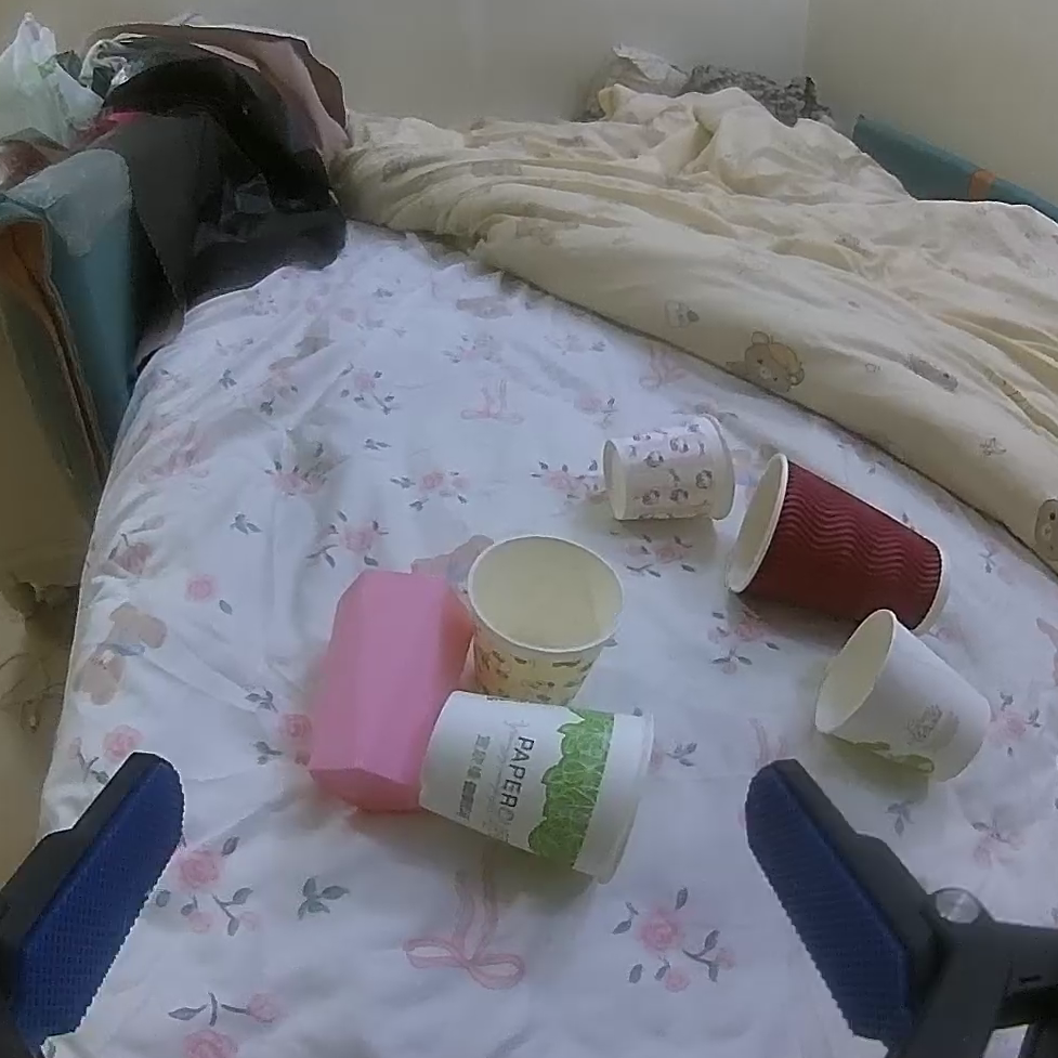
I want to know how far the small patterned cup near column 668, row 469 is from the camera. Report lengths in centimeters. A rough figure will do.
The small patterned cup near column 668, row 469 sits about 39cm away.

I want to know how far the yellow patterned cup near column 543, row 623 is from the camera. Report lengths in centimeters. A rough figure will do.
The yellow patterned cup near column 543, row 623 sits about 28cm away.

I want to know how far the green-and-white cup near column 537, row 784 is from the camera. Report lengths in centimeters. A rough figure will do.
The green-and-white cup near column 537, row 784 sits about 23cm away.

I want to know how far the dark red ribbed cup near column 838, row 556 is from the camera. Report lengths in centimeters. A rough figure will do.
The dark red ribbed cup near column 838, row 556 sits about 33cm away.

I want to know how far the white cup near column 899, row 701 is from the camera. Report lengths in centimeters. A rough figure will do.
The white cup near column 899, row 701 sits about 26cm away.

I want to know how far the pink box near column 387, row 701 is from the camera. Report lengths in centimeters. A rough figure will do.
The pink box near column 387, row 701 sits about 27cm away.

